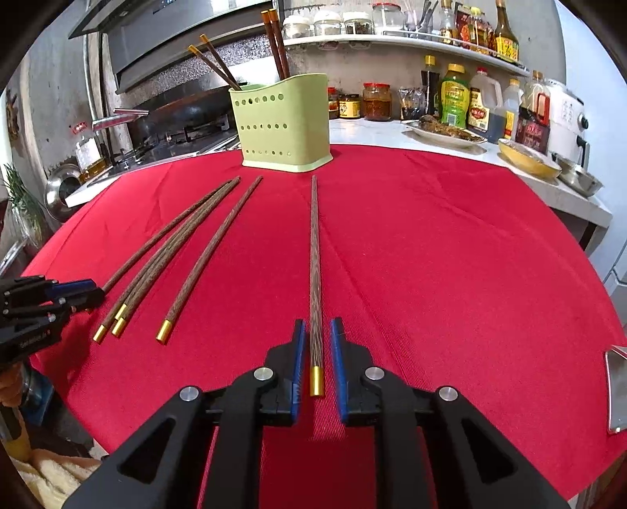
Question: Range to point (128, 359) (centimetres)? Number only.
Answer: 12.1

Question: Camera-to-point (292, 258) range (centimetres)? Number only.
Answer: 18.2

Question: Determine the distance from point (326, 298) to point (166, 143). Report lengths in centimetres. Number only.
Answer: 99.8

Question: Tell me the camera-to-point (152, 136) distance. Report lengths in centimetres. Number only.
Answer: 74.8

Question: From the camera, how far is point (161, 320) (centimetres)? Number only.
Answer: 14.5

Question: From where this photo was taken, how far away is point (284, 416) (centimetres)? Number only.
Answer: 6.3

